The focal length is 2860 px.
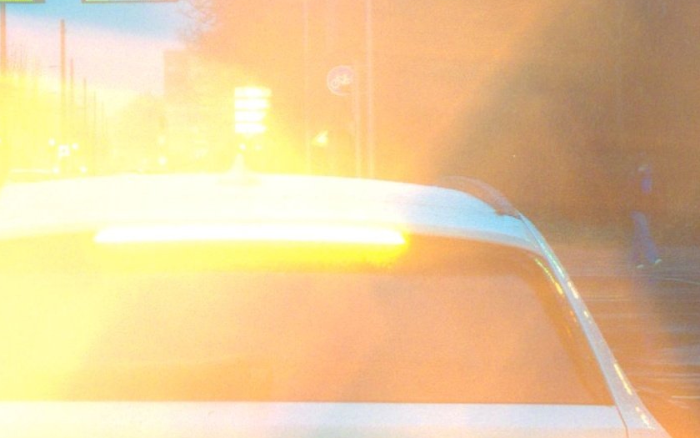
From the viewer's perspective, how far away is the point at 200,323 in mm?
4902

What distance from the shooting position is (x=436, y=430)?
4930 mm

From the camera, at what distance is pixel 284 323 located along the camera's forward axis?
4.94 metres

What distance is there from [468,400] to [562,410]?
166 mm

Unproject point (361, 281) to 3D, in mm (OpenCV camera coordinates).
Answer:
(19, 107, 4919)

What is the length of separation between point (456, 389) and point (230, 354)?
0.40 meters

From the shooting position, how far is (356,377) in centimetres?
491

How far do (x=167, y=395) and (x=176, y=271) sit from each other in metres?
0.21

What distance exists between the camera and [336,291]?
16.1 feet

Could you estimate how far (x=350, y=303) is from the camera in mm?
4923

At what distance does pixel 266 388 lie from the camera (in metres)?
4.90

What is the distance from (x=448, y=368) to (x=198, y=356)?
1.41 feet

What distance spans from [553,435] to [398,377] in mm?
283

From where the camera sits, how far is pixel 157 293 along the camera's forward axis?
4.92 metres

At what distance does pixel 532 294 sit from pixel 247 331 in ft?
1.64

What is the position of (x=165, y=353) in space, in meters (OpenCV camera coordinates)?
(-0.32, 0.23, 4.92)

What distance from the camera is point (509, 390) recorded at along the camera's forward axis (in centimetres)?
491

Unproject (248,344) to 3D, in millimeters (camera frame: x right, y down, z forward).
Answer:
(-173, 212, 4895)
